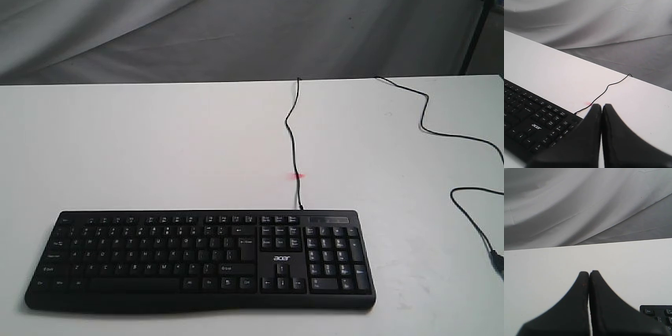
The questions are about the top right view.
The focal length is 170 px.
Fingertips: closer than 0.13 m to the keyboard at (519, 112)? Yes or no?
No.

